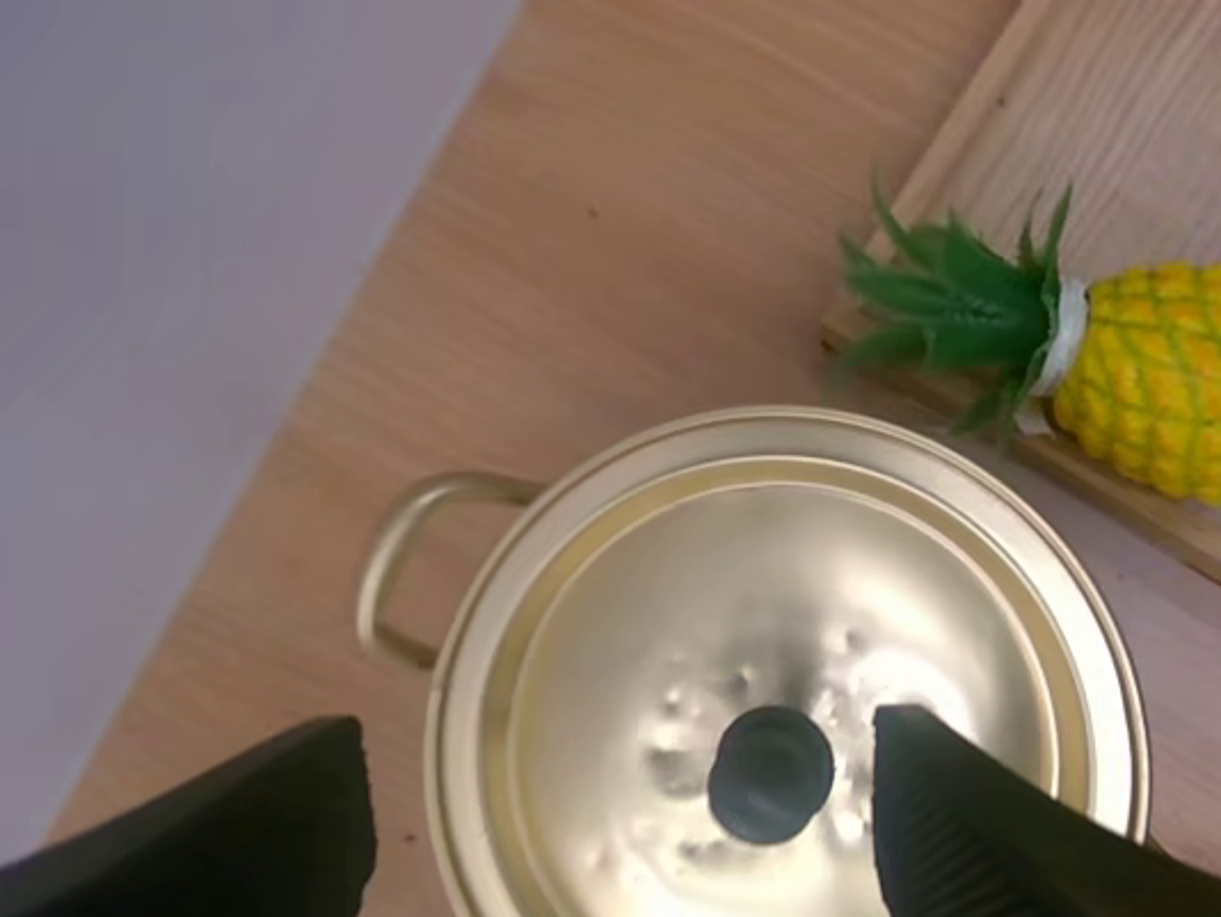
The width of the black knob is 1.0 inches.
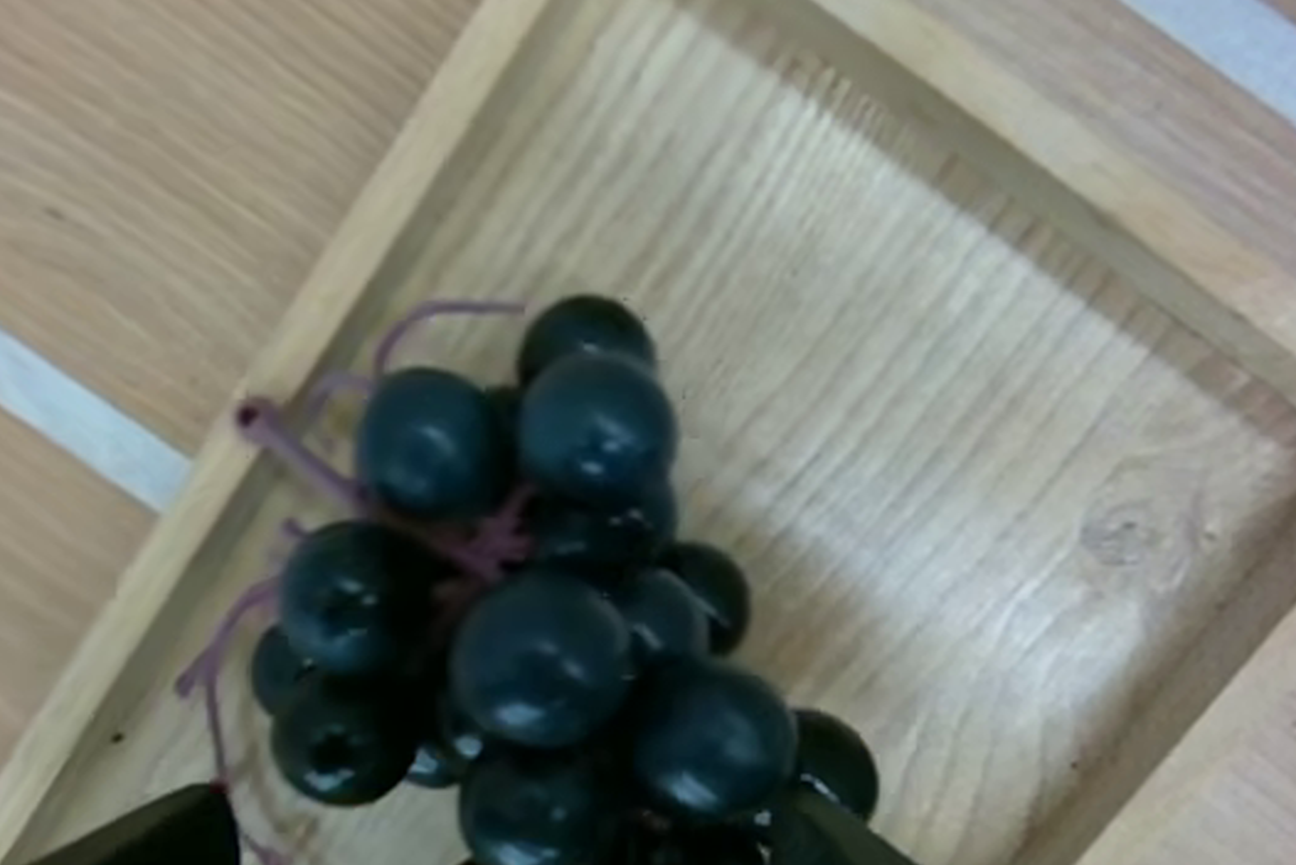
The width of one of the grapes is 0.8 inches.
